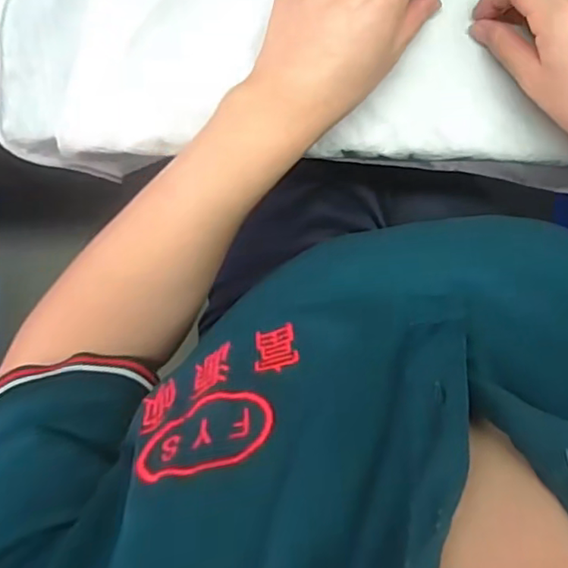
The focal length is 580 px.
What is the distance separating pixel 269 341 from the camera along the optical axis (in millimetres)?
251

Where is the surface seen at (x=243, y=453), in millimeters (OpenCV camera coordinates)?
(-10, 55, 228)

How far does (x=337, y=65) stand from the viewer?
279 mm

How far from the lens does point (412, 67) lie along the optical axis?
328mm

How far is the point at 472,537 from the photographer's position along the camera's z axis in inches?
7.48

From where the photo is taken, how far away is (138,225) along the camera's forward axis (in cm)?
32.3

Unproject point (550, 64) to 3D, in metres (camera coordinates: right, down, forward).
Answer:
(0.139, -0.114, 0.265)

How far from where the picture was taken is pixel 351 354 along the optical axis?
240 mm

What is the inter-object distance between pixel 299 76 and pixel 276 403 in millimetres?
156

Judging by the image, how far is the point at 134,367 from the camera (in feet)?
1.061

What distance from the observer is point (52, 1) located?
0.340 m

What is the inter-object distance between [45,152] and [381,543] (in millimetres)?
315

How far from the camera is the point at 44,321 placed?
345mm

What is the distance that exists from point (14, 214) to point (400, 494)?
117.6cm

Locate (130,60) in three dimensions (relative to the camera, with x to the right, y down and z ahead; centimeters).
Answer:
(-8.8, -13.3, 34.3)

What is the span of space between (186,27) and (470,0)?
17.4 centimetres
